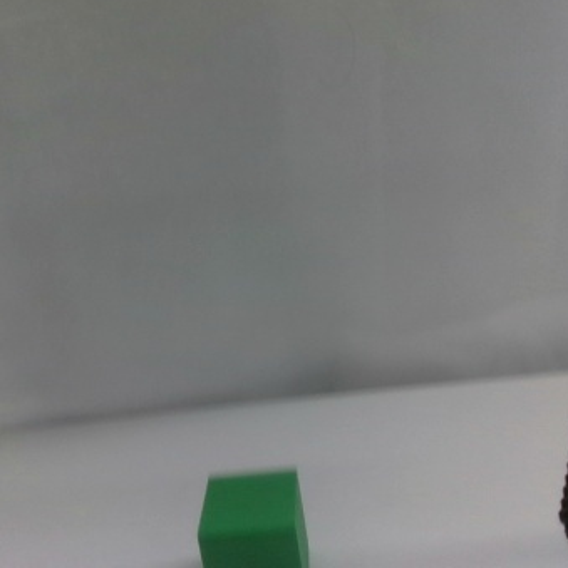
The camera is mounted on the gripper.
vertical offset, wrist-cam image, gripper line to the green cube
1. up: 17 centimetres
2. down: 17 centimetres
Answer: 2
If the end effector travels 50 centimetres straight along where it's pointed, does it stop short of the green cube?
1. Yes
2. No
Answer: 2
